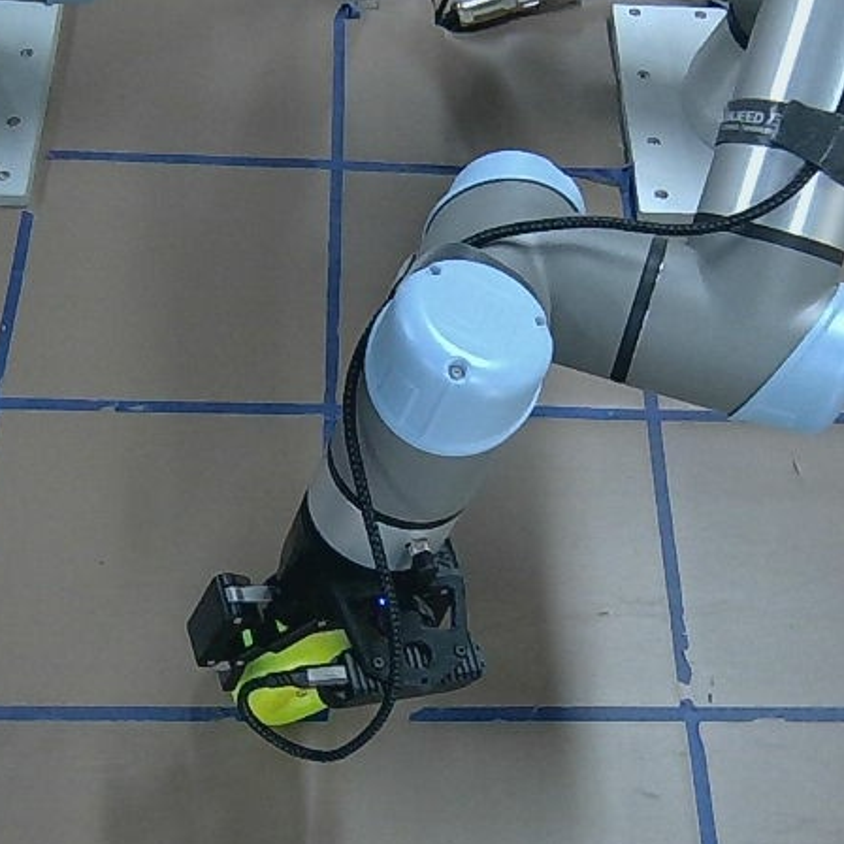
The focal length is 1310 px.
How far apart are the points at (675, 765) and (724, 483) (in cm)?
22.2
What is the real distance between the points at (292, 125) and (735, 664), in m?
0.58
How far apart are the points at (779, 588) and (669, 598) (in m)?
0.08
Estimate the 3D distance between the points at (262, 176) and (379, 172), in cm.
9.7
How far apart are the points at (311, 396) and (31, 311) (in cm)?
22.9
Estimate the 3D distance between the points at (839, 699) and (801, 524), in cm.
13.3
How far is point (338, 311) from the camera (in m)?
1.01
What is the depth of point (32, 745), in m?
0.83
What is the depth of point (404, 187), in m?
1.09
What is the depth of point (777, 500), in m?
0.95
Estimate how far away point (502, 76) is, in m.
1.14
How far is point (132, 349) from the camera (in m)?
0.99
